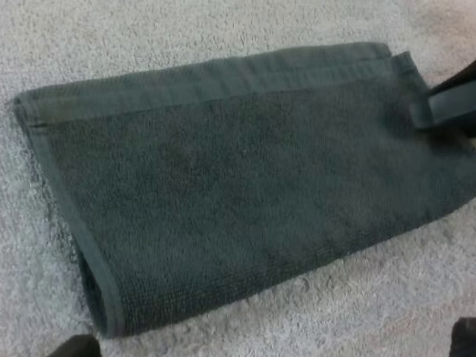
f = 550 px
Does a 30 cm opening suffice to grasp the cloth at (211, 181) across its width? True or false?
True.

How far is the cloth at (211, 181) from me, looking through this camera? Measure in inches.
12.0

